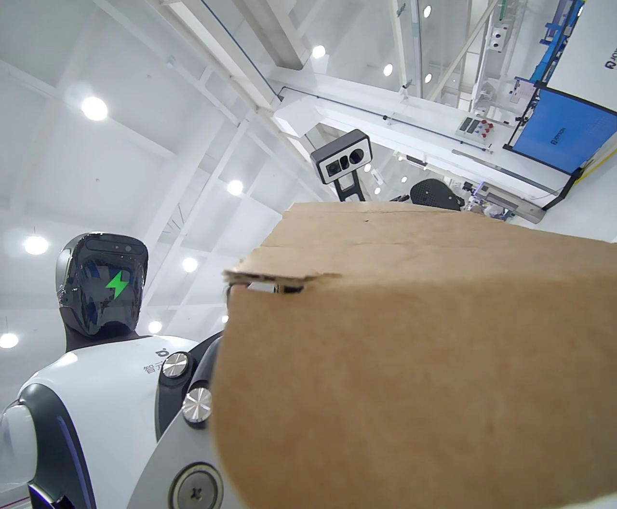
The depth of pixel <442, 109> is 316.6 cm.
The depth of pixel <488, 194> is 324.1 cm.
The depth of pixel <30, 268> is 268.9 cm.
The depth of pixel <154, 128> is 282.3 cm.
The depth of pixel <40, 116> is 214.5 cm.
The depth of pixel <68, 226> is 275.0 cm.
